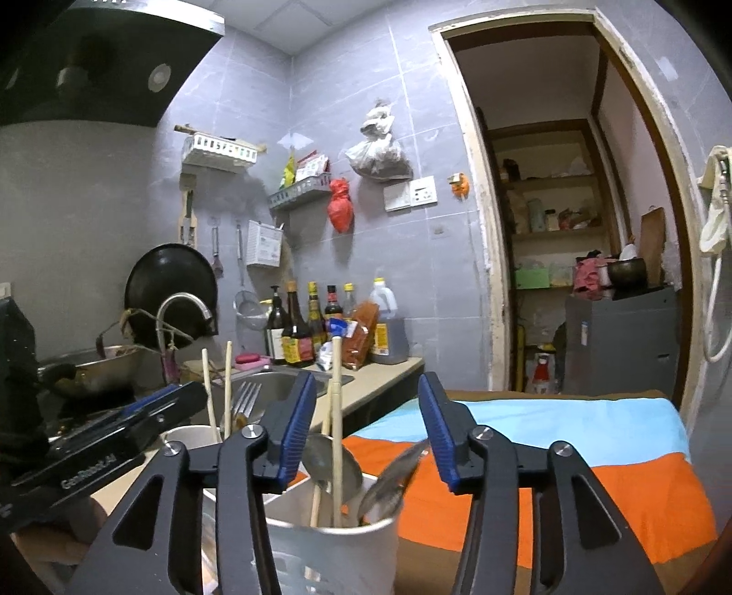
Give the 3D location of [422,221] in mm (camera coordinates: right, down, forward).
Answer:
(177, -253, 811)

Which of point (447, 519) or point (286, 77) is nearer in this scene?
point (447, 519)

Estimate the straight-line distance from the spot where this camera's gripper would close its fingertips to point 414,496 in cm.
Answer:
21.0

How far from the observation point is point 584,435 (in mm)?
257

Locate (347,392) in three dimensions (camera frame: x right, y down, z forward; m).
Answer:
(-0.034, 0.194, 0.610)

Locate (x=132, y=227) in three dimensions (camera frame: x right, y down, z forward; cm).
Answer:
(-67.4, -22.9, 59.2)

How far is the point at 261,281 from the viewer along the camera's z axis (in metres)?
1.00

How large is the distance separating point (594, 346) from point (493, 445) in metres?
1.14

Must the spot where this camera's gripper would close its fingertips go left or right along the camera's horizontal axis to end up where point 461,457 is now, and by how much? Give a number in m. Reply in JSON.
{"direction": "right", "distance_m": 0.028}

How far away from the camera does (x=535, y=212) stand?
1661mm

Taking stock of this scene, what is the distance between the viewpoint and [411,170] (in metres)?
0.81

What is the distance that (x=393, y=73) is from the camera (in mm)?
787

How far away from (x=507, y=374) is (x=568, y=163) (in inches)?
71.04

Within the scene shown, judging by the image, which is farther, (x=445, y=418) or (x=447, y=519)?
(x=447, y=519)

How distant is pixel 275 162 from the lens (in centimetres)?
104.6

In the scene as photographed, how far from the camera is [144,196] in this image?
24.19 inches

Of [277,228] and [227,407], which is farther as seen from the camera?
[277,228]

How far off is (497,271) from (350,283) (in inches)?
19.34

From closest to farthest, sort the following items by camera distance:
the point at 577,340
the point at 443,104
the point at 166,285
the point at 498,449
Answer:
the point at 498,449 < the point at 166,285 < the point at 443,104 < the point at 577,340

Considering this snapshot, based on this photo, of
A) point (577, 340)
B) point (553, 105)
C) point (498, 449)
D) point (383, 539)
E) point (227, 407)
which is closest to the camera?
point (498, 449)

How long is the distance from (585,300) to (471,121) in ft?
2.72

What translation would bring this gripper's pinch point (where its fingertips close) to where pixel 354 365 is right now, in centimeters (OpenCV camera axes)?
(-2.5, 13.1, 65.8)

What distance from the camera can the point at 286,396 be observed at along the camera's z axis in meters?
0.79

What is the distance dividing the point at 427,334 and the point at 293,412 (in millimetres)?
776

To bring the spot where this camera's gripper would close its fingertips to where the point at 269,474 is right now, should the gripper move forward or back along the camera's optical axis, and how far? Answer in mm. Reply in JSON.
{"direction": "back", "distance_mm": 62}

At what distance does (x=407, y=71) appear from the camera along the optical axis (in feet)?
2.49

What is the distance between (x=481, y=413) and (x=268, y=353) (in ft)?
2.63
